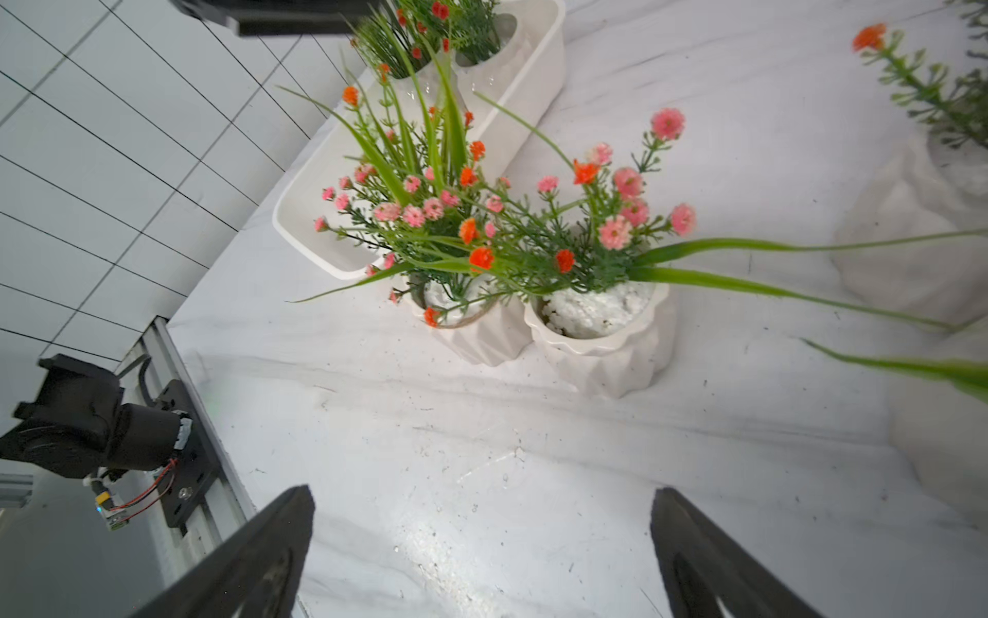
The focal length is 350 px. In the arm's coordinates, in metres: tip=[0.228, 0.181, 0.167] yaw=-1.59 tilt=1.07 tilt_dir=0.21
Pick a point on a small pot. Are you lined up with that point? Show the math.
Small pot: at (609, 365)
Spot straight below the gripper: (577, 526)
Offset right in the picture ≈ 0.038 m
Offset up in the picture ≈ 0.069 m
Picture right, in the arm's axes = (cos(yaw), sin(yaw)) = (cos(-1.59), sin(-1.59)) = (-0.019, -1.000)
Picture up, in the arm's axes = (-sin(yaw), cos(yaw)) = (1.000, -0.019)
Move = offset right * picture right + offset up * picture up = 0.038 * (-0.019, -1.000) + 0.069 * (1.000, -0.019) = (0.068, -0.039) m
Goal = tip + move = (0.228, 0.181) + (0.068, -0.039) = (0.296, 0.142) m
Length of the move = sqrt(0.068^2 + (-0.039)^2) = 0.078 m
Lined up (within 0.02 m)? 0.078 >= 0.02, so no
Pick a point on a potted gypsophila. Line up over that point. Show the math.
Potted gypsophila: at (409, 151)
Spot straight below the gripper: (577, 526)
Offset right in the picture ≈ -0.048 m
Offset up in the picture ≈ 0.176 m
Picture right, in the arm's axes = (cos(yaw), sin(yaw)) = (cos(-1.59), sin(-1.59)) = (-0.019, -1.000)
Picture up, in the arm's axes = (-sin(yaw), cos(yaw)) = (1.000, -0.019)
Move = offset right * picture right + offset up * picture up = -0.048 * (-0.019, -1.000) + 0.176 * (1.000, -0.019) = (0.177, 0.045) m
Goal = tip + move = (0.228, 0.181) + (0.177, 0.045) = (0.405, 0.226) m
Length of the move = sqrt(0.177^2 + 0.045^2) = 0.183 m
Lined up before moving (within 0.02 m)? 0.183 >= 0.02, so no
